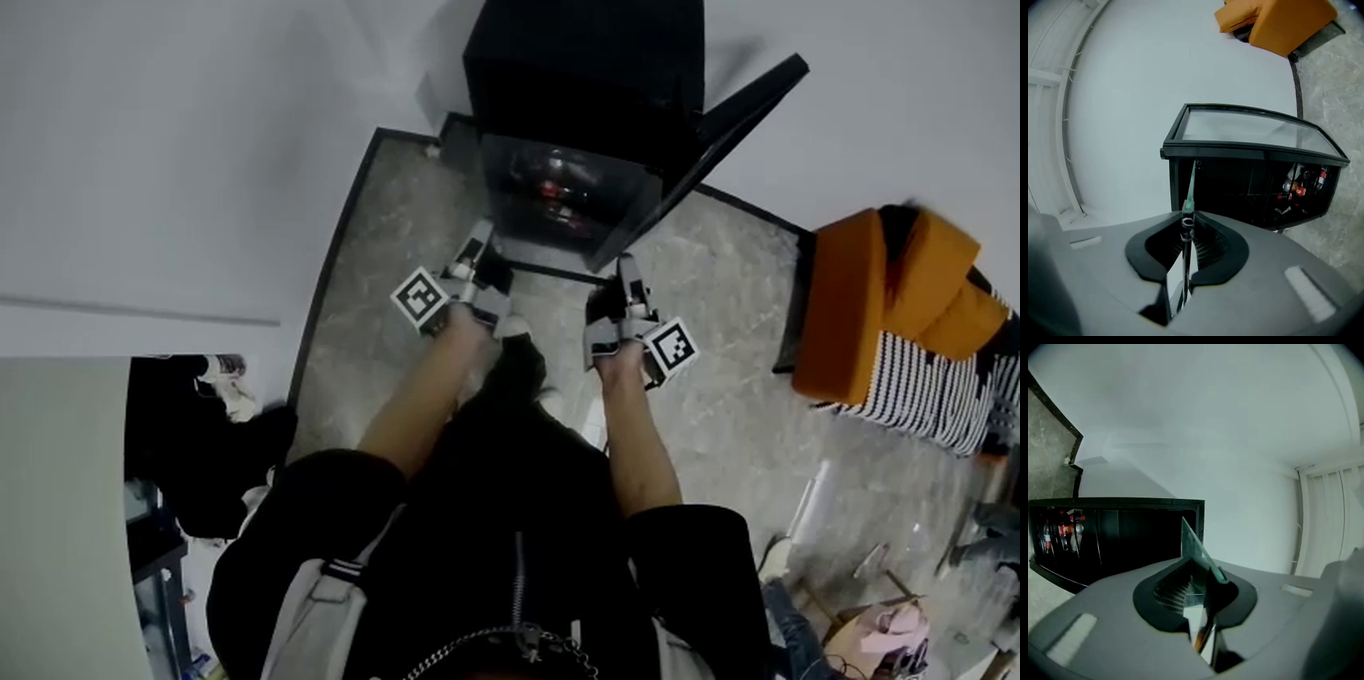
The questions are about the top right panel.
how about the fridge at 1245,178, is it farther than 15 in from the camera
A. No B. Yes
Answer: B. Yes
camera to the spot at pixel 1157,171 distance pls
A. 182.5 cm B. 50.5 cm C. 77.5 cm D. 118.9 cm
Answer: C. 77.5 cm
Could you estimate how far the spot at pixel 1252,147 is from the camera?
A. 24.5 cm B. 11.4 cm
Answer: A. 24.5 cm
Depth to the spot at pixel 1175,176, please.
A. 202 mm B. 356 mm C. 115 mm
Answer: B. 356 mm
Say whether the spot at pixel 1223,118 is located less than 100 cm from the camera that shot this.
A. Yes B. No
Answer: A. Yes
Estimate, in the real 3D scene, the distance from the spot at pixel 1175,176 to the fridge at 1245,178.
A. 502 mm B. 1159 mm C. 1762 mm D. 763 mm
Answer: A. 502 mm
